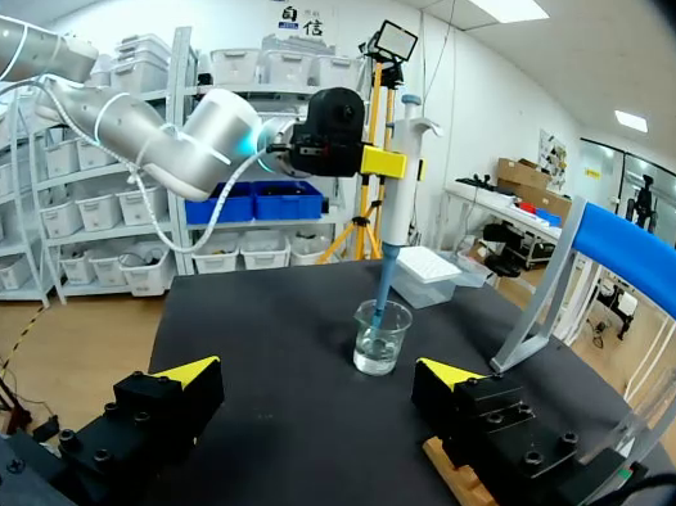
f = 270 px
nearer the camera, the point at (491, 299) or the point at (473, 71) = the point at (491, 299)
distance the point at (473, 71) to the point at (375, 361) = 130 inches
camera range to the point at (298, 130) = 13 inches
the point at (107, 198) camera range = 48 inches
